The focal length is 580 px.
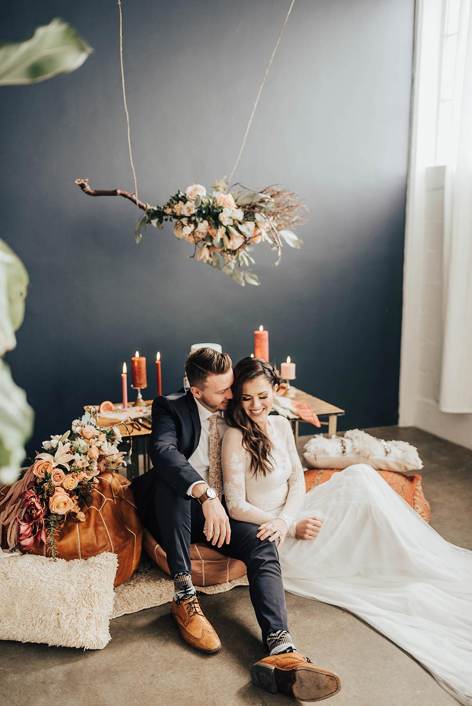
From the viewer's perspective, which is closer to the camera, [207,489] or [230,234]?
[207,489]

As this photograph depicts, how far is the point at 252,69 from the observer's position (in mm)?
3414

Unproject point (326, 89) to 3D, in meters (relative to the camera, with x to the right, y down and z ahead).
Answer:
(0.56, -1.64, 3.60)

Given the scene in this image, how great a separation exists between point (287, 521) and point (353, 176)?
8.15 ft

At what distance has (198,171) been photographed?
339 cm

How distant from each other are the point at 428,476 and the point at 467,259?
1.29 metres

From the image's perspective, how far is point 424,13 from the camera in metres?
3.70

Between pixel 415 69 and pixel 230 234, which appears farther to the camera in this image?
pixel 415 69

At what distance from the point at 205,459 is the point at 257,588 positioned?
0.58m

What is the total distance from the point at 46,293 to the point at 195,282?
853 mm

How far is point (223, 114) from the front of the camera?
11.2ft

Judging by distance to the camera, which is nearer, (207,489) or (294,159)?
(207,489)

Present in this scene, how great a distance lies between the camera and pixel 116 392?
3.39 meters

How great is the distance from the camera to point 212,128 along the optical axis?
3.39 meters

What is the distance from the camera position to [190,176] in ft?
11.1

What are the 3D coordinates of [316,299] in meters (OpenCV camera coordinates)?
(0.52, -0.35, 3.78)

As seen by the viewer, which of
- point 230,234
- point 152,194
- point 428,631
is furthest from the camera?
point 152,194

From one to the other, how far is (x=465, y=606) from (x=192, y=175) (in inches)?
102

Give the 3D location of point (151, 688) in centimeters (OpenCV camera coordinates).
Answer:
(-24, 96, 167)

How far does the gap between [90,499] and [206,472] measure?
44 centimetres

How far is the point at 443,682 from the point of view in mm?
1647

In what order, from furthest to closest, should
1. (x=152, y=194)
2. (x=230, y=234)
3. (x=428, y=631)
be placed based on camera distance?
(x=152, y=194) > (x=230, y=234) > (x=428, y=631)

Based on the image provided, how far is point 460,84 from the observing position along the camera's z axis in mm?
3406
